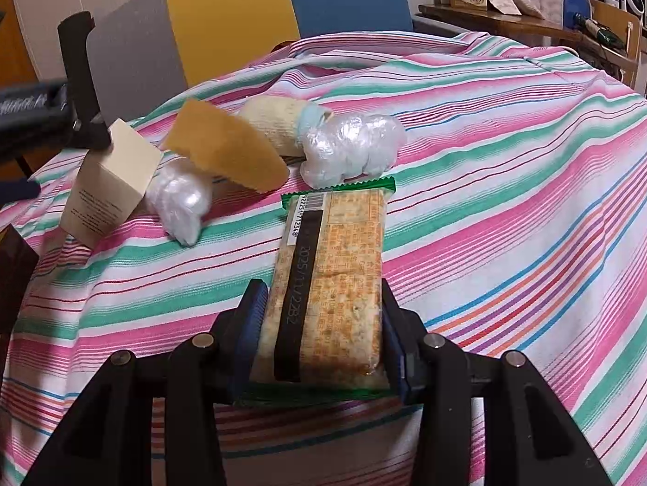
Q: A bar sliding in from the right side of the image would reach which one last, the wedge-shaped tan sponge @ (221, 144) or the biscuit packet @ (322, 327)?
A: The wedge-shaped tan sponge
Q: Trimming a strip off just one side edge, which side, right or left, would you crop to cut out the biscuit packet @ (322, 327) but keep the wedge-shaped tan sponge @ (221, 144)?
A: Right
Q: If you cut the photo in half but wanted to keep the cream cardboard carton @ (111, 184), which half would you throw away, left or right?
A: Right
Q: In a coordinate system for this image where y increases upward, would the biscuit packet @ (322, 327) get a higher y value than the wedge-shaped tan sponge @ (221, 144)?
A: No
Q: Taking the top-left corner as the origin, which would have the minimum y pixel coordinate, the wedge-shaped tan sponge @ (221, 144) or the biscuit packet @ (322, 327)?
A: The wedge-shaped tan sponge
